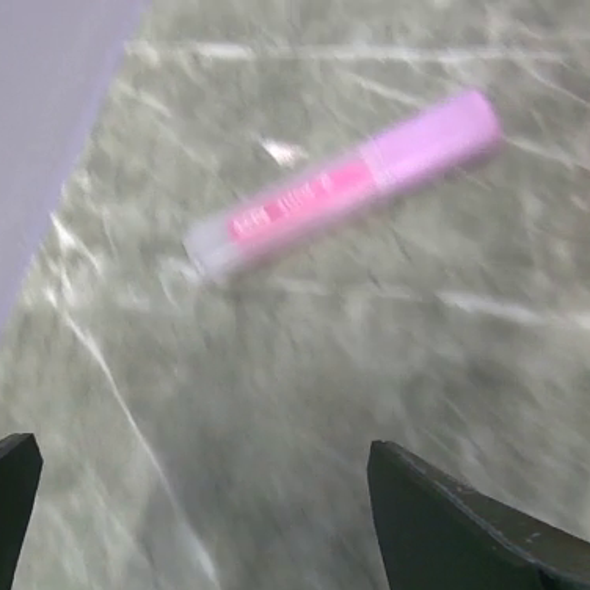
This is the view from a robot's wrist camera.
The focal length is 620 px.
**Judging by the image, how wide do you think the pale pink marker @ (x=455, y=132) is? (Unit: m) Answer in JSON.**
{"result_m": 0.020}

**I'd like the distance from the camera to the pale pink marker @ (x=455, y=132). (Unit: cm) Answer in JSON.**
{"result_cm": 20.9}

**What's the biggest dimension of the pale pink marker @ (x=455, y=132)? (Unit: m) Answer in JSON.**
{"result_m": 0.117}

